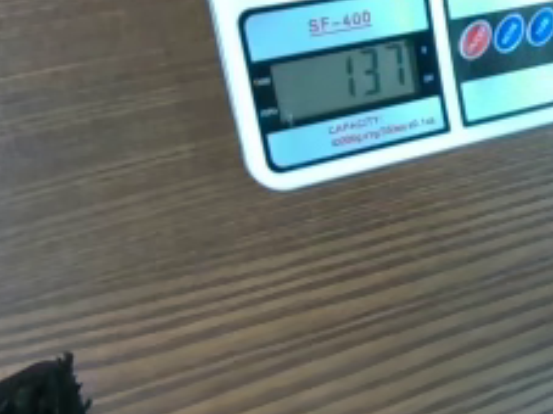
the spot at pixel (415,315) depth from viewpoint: 12 in
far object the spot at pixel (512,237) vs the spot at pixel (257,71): the spot at pixel (512,237)
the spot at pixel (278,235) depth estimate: 12 in
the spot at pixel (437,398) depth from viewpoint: 12 in
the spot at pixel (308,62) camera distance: 11 in
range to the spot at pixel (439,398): 12 in
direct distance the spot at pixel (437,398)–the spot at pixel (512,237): 3 in
